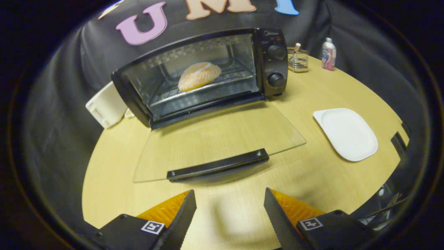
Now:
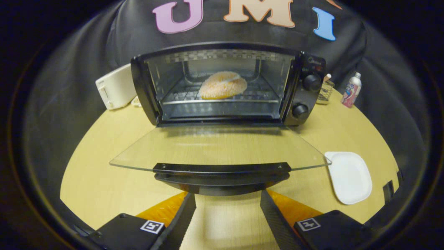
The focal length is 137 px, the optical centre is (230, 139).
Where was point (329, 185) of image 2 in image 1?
[328, 144]
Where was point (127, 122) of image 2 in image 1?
[125, 134]
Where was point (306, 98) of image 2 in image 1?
[277, 67]
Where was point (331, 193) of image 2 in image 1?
[332, 152]
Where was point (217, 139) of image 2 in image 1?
[208, 125]
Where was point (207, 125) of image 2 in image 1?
[195, 114]
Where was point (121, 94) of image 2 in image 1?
[113, 111]
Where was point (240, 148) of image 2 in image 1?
[230, 127]
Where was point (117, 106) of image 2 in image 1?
[113, 122]
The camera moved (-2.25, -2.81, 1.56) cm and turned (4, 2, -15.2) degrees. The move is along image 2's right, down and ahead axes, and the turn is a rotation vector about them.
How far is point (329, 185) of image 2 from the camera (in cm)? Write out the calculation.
In image 1: (328, 144)
Lens distortion: too large to triangulate
Depth ≈ 19.0 cm
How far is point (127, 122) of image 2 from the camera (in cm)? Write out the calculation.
In image 1: (125, 134)
Lens distortion: too large to triangulate
Depth ≈ 32.4 cm
